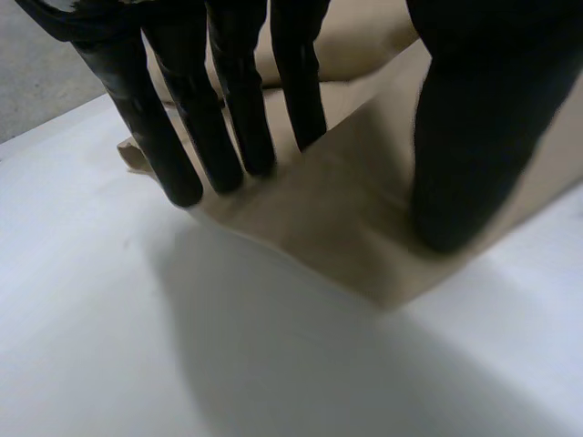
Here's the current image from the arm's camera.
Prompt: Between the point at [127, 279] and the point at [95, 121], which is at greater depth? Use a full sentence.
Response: Comparing how far the point at [127, 279] and the point at [95, 121] are from the camera, the farther is the point at [95, 121].

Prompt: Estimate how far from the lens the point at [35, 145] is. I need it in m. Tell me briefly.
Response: The point at [35, 145] sits 0.486 m from the camera.

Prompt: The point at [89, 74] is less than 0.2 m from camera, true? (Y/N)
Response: N.

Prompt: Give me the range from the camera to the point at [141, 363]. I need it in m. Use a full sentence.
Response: Along the camera's viewing axis, the point at [141, 363] is 0.203 m out.

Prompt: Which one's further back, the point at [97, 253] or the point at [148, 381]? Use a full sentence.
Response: Of the point at [97, 253] and the point at [148, 381], the more distant from the viewpoint is the point at [97, 253].

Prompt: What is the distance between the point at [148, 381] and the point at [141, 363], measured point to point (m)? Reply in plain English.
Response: Straight-line distance, the point at [148, 381] to the point at [141, 363]: 0.013 m.

